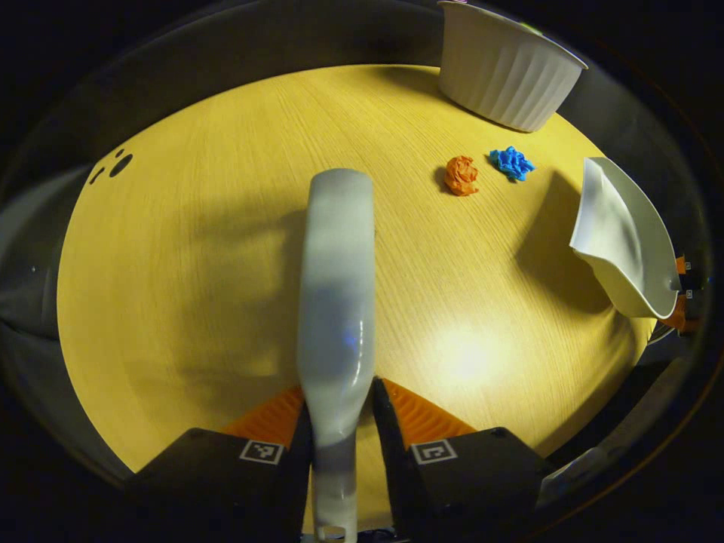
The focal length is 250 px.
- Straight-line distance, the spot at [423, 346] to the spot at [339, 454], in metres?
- Approx. 0.094 meters
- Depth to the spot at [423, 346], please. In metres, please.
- Approx. 0.151 meters
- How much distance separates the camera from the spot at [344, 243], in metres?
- Approx. 0.110 meters
